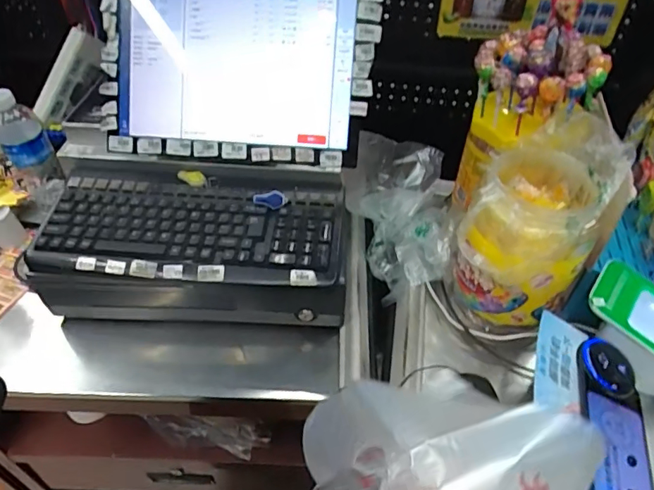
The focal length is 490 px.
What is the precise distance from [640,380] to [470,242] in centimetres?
27.7

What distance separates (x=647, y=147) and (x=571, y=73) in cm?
30.6

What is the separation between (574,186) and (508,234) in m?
0.121

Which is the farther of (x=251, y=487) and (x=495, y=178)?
(x=251, y=487)

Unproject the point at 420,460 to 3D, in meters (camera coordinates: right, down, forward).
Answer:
(0.055, 0.127, 0.290)

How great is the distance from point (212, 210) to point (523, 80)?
0.411 meters

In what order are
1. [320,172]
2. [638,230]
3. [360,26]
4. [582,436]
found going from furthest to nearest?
1. [638,230]
2. [320,172]
3. [360,26]
4. [582,436]

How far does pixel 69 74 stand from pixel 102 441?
2.163ft

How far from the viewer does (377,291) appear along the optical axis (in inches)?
30.66

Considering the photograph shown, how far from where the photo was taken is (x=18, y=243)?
81.2 cm

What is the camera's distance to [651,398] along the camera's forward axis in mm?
633

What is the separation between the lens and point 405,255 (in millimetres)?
751

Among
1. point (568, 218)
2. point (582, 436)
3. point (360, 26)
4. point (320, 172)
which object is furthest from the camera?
point (320, 172)

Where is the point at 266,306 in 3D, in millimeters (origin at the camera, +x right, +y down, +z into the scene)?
(-79, 81, 651)

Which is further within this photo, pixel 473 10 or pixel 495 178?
pixel 473 10

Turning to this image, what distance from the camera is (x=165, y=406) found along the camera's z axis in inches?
24.58

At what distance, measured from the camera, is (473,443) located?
0.303 m

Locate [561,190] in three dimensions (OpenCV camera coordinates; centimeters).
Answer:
(28.4, -6.6, 60.0)

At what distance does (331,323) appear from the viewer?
0.665 m

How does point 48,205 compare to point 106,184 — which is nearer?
point 106,184

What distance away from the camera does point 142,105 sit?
30.67 inches

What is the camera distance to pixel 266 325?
68.5 centimetres

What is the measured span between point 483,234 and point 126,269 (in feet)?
1.449
